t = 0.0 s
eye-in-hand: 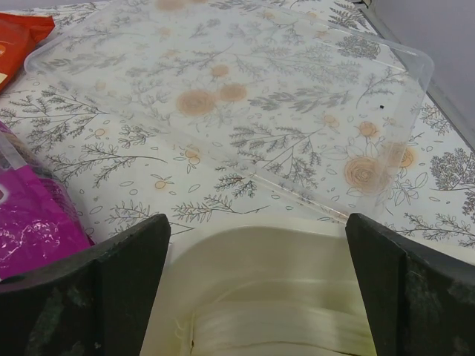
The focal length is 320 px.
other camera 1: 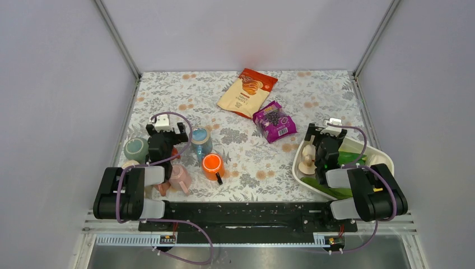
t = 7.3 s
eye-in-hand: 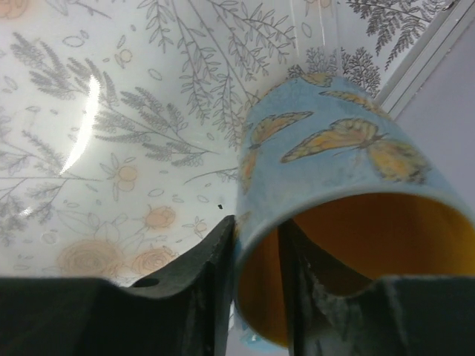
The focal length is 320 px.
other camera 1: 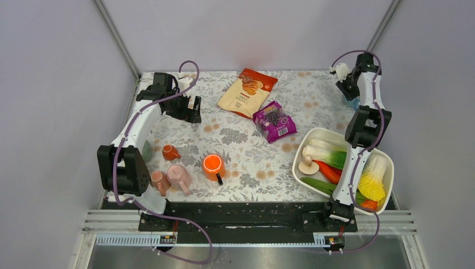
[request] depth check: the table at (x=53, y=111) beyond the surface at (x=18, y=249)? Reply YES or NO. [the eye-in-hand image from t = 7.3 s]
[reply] NO.
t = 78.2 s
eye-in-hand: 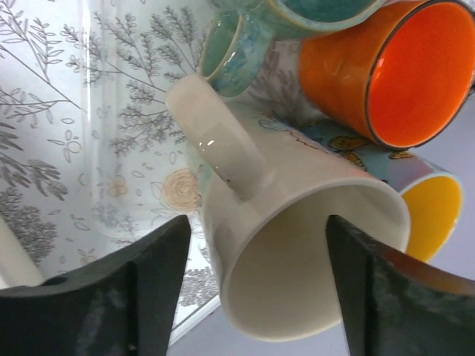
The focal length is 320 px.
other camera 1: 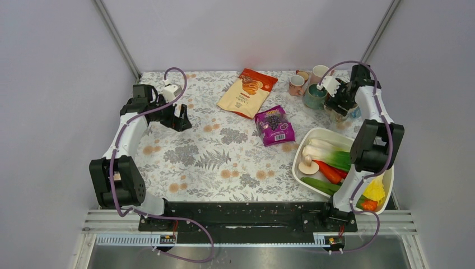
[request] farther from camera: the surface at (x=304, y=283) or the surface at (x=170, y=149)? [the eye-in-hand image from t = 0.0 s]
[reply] The surface at (x=170, y=149).
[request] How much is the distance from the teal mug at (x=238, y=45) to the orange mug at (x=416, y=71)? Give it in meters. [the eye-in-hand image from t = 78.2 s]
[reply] 0.152 metres.
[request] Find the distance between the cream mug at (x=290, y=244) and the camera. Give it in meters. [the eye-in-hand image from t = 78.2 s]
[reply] 0.189 metres.
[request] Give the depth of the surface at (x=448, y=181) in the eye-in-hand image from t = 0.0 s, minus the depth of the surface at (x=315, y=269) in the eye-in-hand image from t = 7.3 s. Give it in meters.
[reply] 0.188 metres.
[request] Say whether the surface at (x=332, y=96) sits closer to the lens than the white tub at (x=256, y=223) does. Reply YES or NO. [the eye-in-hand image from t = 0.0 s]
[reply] NO.
